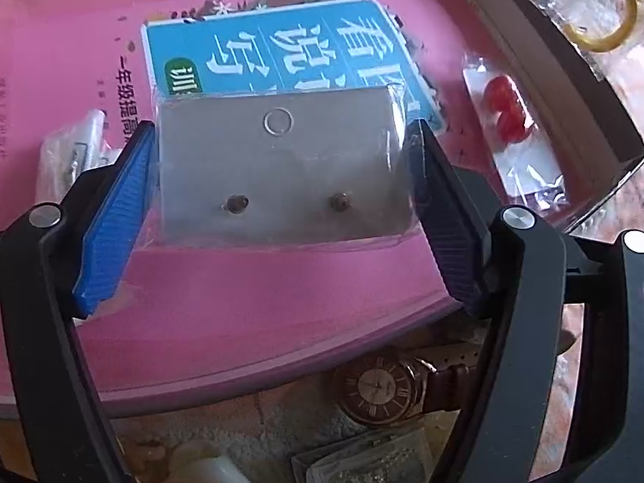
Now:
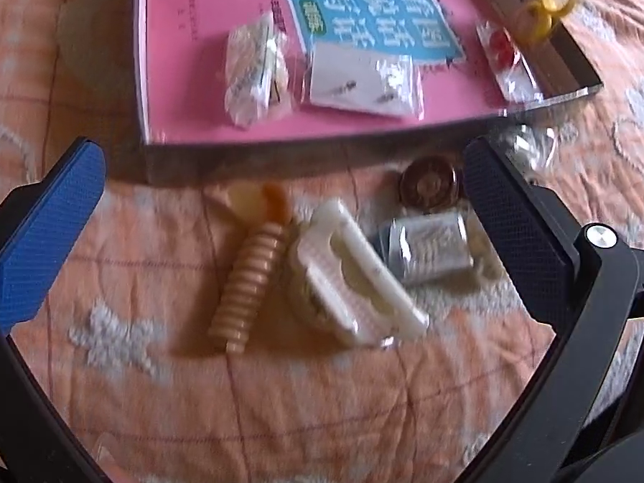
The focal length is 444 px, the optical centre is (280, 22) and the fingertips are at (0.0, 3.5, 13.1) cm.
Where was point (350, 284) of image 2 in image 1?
out of view
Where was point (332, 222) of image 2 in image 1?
out of view
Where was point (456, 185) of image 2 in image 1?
[420, 388]
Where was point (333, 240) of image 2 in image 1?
out of view
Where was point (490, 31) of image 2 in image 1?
[484, 77]
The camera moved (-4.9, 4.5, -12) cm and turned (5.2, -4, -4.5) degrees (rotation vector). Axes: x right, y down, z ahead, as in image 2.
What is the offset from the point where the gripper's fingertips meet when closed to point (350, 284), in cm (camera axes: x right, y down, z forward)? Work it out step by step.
Same point in image 1: out of view, so can't triangulate
Estimated depth ≈ 16.0 cm
Right of the camera ≈ 2.9 cm
Down from the camera ≈ 11.0 cm
Offset = (right, down, depth) - fingertips = (2.9, 11.0, 16.0) - (0.0, 3.5, 13.1) = (2.9, 7.5, 2.9) cm
Between the fingers? no
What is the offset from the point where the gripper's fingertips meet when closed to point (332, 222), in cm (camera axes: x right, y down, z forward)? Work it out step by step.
Same point in image 1: out of view, so can't triangulate
Estimated depth ≈ 17.6 cm
Right of the camera ≈ 2.3 cm
Down from the camera ≈ 8.6 cm
Offset = (right, down, depth) - fingertips = (2.3, 8.6, 17.6) - (0.0, 3.5, 13.1) = (2.3, 5.1, 4.5) cm
Between the fingers? no
